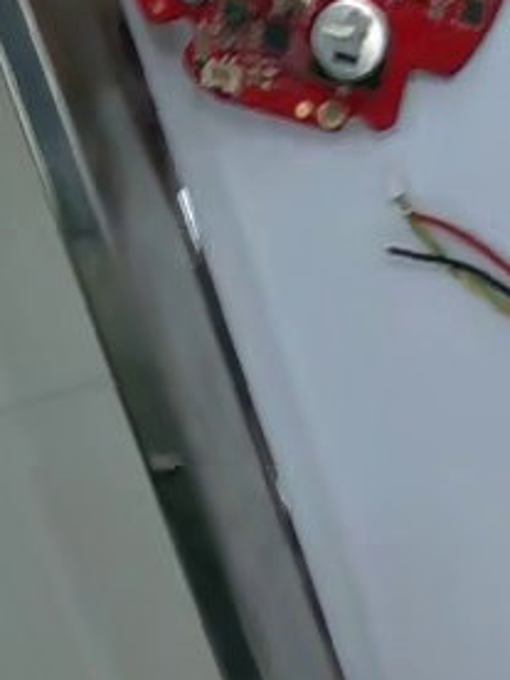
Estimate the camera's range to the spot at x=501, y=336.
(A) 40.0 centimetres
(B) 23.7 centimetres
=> (B) 23.7 centimetres
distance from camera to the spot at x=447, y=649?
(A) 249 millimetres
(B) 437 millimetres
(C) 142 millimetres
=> (A) 249 millimetres
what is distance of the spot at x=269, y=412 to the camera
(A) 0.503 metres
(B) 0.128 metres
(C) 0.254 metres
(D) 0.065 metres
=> (C) 0.254 metres
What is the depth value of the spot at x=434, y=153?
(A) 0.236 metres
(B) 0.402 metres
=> (A) 0.236 metres
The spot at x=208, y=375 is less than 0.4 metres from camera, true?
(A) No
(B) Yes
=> (B) Yes
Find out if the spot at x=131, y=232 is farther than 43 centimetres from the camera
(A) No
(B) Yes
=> (A) No
